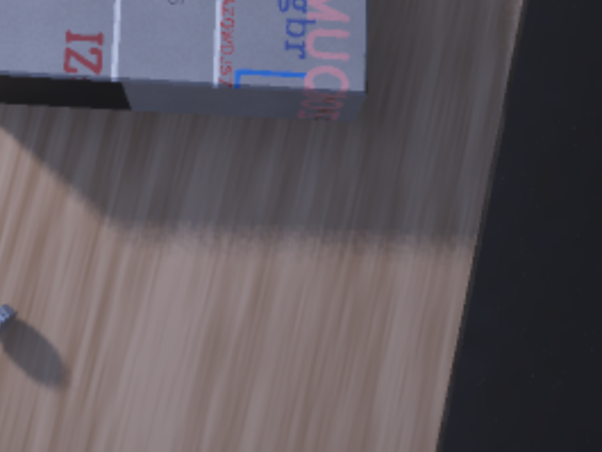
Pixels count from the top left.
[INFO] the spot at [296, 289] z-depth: 9.0 in.
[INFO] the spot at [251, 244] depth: 9.1 in.
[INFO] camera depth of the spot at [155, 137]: 9.2 in.
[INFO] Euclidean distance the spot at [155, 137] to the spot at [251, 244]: 1.5 in.
